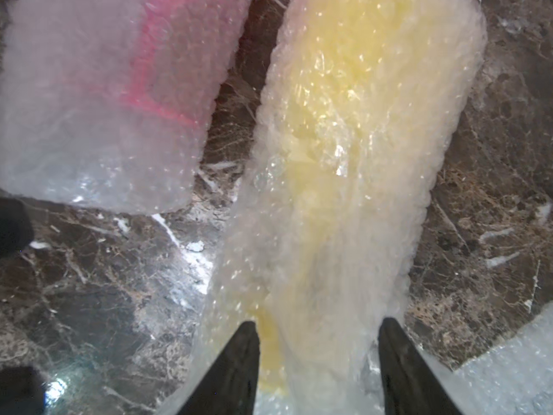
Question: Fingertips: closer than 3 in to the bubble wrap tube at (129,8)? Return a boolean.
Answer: False

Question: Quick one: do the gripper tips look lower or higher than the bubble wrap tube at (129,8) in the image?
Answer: Lower

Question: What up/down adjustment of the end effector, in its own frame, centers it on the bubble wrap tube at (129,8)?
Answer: 3.6 in up

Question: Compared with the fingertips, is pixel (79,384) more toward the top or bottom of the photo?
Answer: Bottom

